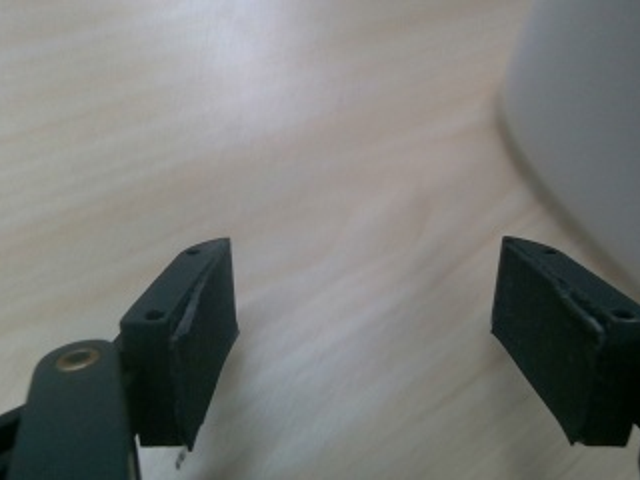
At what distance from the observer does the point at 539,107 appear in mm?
167

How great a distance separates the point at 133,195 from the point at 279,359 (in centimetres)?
7.6

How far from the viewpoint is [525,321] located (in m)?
0.090

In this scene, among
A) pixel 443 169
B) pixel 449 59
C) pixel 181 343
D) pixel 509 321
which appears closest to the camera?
pixel 181 343

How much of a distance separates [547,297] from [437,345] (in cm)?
5.8

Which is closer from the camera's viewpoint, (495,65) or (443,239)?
(443,239)

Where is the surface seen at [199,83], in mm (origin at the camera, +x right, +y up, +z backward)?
(-49, 64, -175)

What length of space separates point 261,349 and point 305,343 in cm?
1.3

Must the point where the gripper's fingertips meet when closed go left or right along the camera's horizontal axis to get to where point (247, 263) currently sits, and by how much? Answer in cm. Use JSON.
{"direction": "left", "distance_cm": 3.5}

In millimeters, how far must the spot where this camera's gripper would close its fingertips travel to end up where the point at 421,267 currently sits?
42

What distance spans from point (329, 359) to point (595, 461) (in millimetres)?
70

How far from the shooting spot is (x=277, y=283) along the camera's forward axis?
0.140 meters

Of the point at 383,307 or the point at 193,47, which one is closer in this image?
the point at 383,307

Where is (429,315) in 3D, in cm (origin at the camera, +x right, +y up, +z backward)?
(3.5, -2.4, -14.0)

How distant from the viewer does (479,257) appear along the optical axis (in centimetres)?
15.1

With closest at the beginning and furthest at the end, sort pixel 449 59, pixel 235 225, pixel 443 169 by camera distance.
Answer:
pixel 235 225
pixel 443 169
pixel 449 59

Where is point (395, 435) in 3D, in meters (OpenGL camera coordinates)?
(0.021, -0.055, -0.122)

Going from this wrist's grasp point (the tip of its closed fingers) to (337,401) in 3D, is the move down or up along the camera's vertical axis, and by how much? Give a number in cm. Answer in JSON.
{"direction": "down", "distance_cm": 4.0}

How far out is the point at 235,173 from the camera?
0.518ft

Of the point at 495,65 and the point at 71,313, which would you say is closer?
the point at 71,313

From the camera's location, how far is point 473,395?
129 mm

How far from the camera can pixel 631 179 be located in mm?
149

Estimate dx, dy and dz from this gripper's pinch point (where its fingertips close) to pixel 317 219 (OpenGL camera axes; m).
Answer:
(-0.012, 0.014, -0.040)

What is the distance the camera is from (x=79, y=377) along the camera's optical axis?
0.201 feet

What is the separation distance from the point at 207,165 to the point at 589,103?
0.139 m

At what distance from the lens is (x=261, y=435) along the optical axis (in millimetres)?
119

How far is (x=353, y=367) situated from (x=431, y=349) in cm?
2.5
